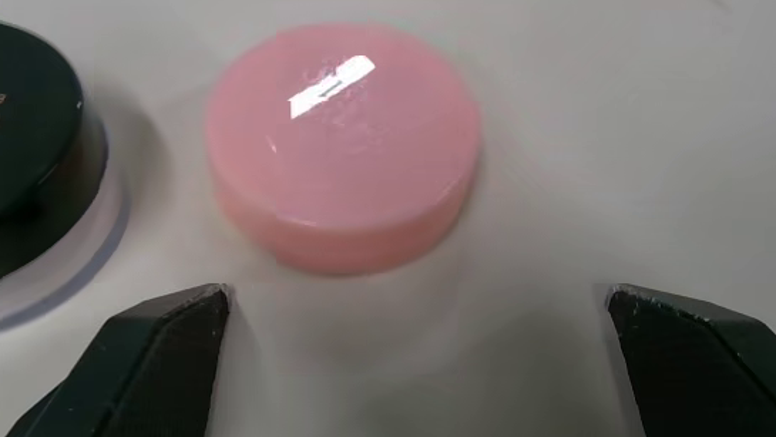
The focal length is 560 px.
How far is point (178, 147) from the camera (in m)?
0.12
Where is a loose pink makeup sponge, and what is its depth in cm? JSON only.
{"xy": [342, 145], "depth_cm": 10.2}
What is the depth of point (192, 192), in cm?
11.6
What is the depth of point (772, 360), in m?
0.07
